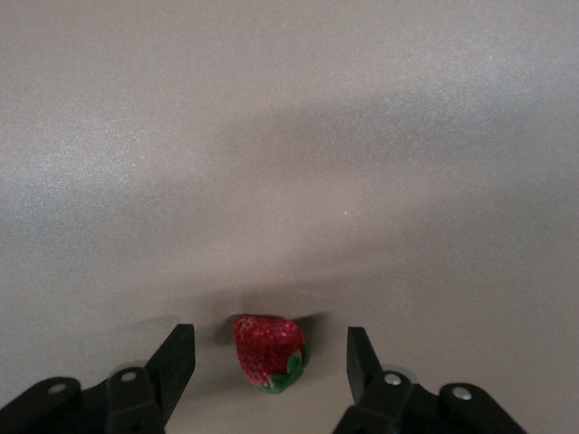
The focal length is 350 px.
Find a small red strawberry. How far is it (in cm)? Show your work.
Location: (272, 344)
Endpoints: (271, 316), (271, 392)
Apparent span = 392 - 316 = 76 px
Actual span: about 3.3 cm
Depth = focal length * actual span / apparent span = 350 * 3.3 / 76 = 15.2 cm
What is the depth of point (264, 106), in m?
0.149
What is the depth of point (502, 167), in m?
0.162
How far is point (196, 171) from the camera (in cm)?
15.2
